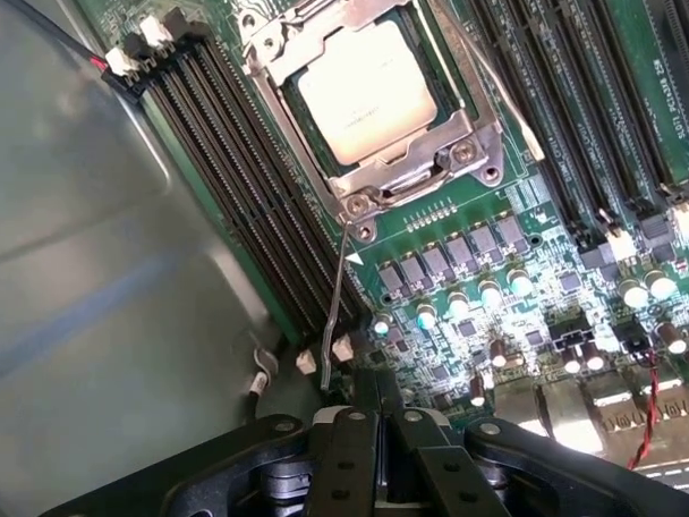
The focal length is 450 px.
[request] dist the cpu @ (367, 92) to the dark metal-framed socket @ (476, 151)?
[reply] about 4.5 cm
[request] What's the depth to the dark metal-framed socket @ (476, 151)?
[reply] about 16.2 cm
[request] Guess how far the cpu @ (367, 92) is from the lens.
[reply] about 16.3 cm
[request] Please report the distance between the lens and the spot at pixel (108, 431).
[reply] about 13.3 cm
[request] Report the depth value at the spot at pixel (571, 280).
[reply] about 17.8 cm
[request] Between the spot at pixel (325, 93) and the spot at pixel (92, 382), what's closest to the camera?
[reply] the spot at pixel (92, 382)
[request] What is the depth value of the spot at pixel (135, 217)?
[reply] about 17.2 cm
